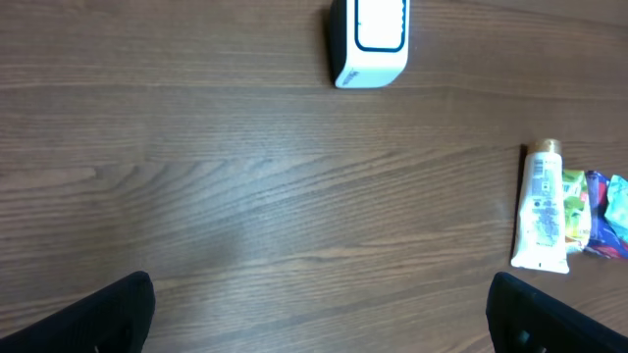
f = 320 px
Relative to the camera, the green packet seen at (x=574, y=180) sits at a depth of 51.1 cm.
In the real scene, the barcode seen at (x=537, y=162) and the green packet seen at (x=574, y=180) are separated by 6.7 cm, point to point.
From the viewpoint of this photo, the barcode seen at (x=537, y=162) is 51.4 cm away.
